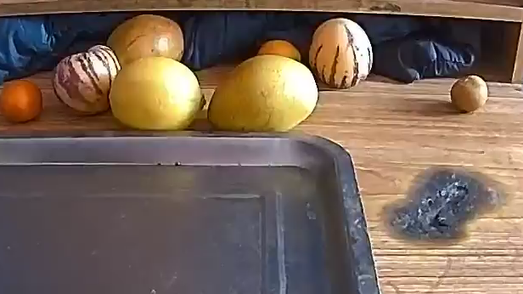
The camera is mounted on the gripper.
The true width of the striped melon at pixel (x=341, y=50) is 4.8 cm.
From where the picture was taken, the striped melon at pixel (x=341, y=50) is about 46.0 cm away.
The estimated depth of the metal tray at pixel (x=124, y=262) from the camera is 33.1 cm.
